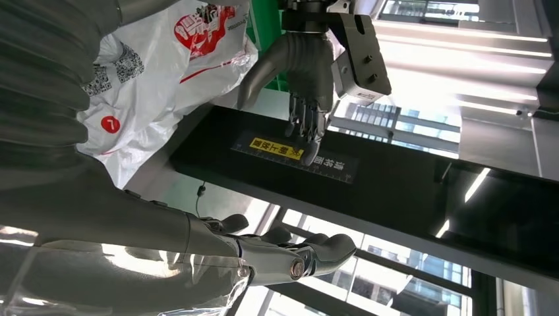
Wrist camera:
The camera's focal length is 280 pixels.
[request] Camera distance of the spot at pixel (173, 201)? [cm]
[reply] 51
